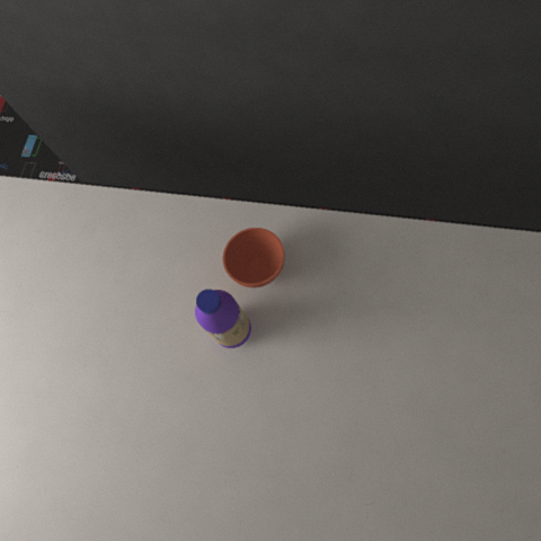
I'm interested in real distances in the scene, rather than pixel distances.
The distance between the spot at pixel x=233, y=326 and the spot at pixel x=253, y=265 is 143 millimetres.
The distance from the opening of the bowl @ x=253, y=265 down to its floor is 47 millimetres.
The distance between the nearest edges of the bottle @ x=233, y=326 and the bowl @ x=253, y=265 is 29 millimetres.
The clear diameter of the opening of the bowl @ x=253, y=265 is 85 millimetres.
